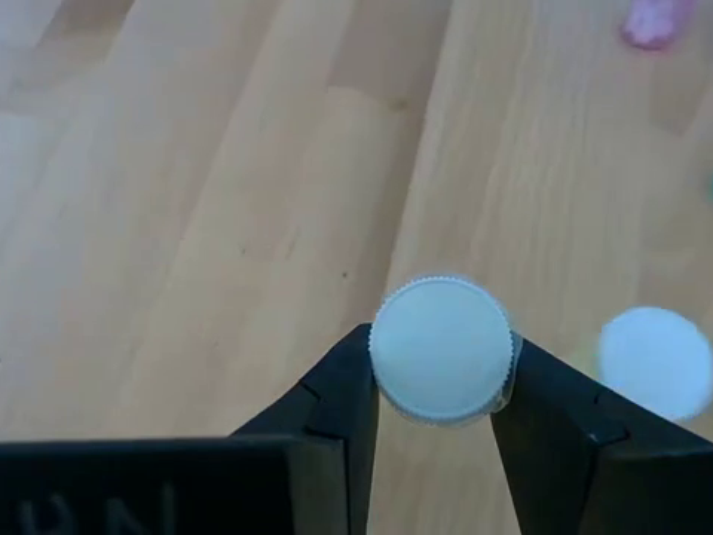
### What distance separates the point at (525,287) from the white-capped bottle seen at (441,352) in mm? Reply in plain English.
~102 mm

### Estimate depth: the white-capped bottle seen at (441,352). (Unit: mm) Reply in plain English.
The camera is 89 mm from the white-capped bottle seen at (441,352).

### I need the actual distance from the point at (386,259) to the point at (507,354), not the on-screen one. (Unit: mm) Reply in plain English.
Best guess: 152 mm.

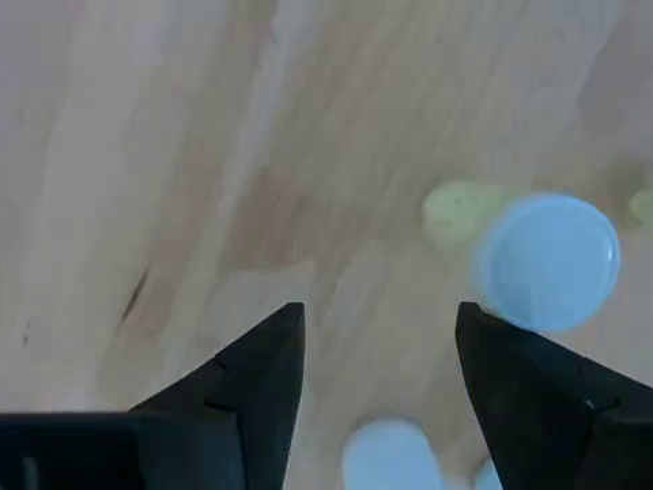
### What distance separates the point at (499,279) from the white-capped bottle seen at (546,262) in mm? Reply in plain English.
~10 mm

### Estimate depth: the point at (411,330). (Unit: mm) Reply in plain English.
The camera is 153 mm from the point at (411,330).

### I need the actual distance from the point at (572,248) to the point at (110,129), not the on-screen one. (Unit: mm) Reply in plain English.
Best guess: 167 mm.

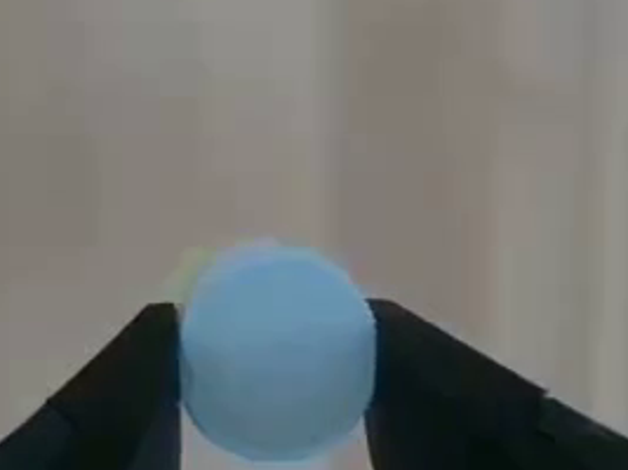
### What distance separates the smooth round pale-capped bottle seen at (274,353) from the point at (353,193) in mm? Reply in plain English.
~135 mm

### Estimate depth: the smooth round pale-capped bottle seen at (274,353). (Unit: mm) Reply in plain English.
The camera is 91 mm from the smooth round pale-capped bottle seen at (274,353).

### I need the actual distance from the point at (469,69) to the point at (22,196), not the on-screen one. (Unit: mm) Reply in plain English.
Best guess: 132 mm.

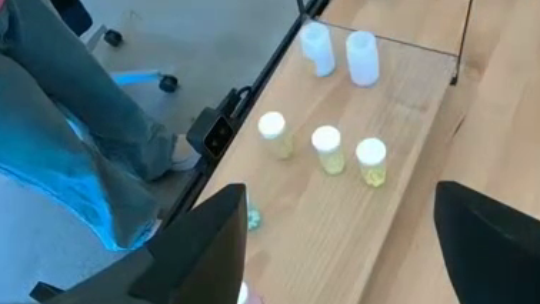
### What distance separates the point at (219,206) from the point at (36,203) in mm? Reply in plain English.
~1823 mm

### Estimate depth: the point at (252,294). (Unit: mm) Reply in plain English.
The camera is 432 mm from the point at (252,294).

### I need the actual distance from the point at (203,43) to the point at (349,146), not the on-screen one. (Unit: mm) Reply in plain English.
Best guess: 1530 mm.

